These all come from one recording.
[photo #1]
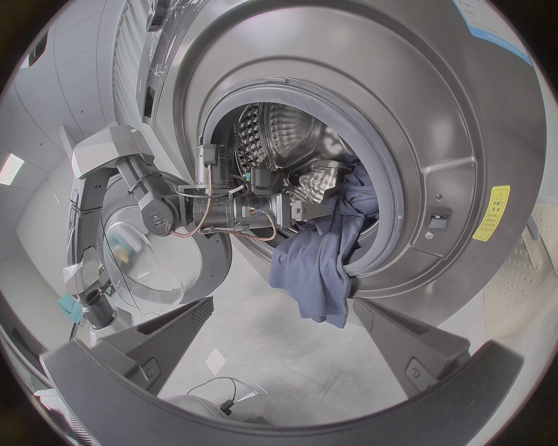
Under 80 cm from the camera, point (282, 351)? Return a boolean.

True

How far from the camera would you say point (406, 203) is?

10.1 cm.

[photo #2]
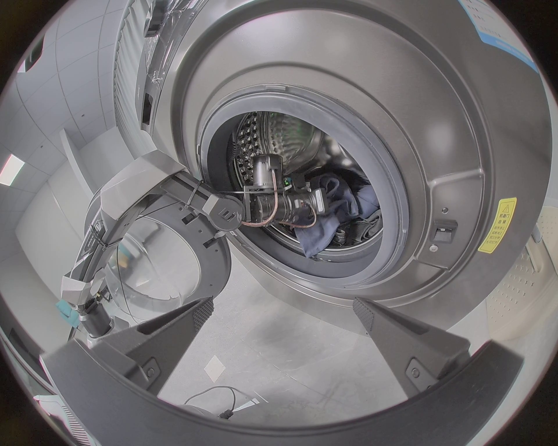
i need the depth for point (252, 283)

75.9 cm.

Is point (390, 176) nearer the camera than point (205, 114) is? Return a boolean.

True

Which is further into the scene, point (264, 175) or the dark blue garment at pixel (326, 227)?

The dark blue garment at pixel (326, 227).

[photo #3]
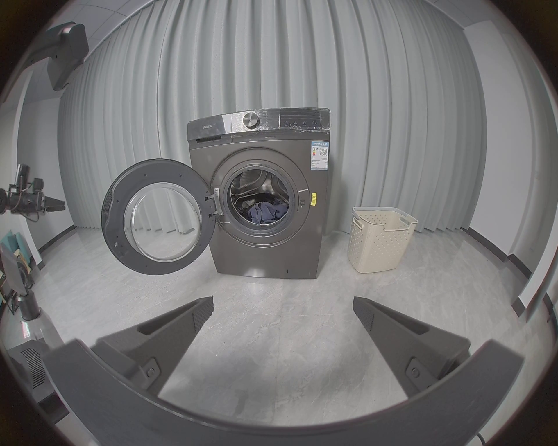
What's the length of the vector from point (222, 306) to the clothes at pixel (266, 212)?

53.7 cm.

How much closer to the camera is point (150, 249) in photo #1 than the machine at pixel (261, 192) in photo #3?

58.3 cm.

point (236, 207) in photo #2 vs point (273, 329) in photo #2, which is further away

Point (273, 329) in photo #2.

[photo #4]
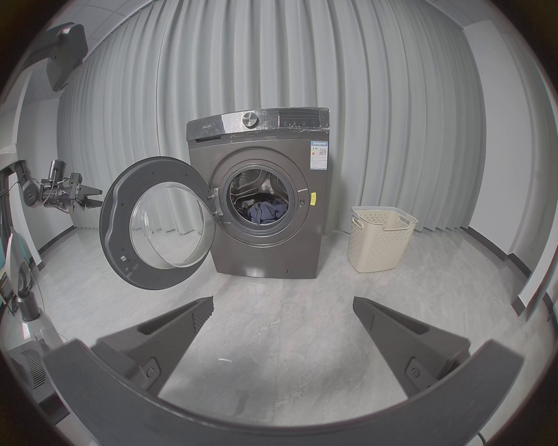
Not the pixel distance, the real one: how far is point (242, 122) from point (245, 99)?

59.6 cm.

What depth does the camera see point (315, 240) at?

70.4 cm.

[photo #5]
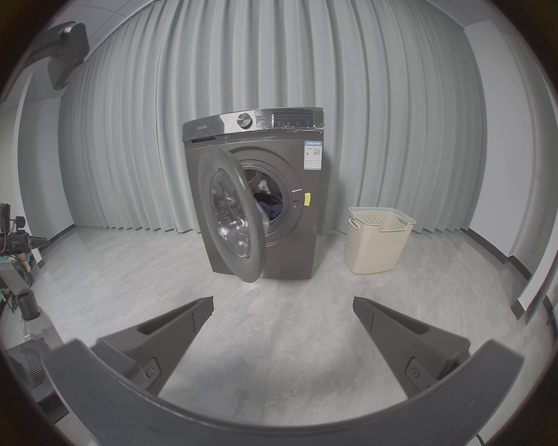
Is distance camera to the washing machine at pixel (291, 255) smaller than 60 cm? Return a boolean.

False

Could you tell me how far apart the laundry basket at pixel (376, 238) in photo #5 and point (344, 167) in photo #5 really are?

62.6 cm.

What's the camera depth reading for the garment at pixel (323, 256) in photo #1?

26.2 cm.

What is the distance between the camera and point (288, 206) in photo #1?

21.2 cm.

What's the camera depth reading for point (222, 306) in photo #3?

67.0 cm.

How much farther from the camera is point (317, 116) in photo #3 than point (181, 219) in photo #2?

17.6 cm.

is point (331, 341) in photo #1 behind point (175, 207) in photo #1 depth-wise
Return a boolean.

True

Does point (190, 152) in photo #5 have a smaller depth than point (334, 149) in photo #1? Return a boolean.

False

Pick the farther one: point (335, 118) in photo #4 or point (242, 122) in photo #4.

Point (335, 118) in photo #4.

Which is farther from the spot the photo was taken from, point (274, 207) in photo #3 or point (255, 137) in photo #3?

Point (274, 207) in photo #3.

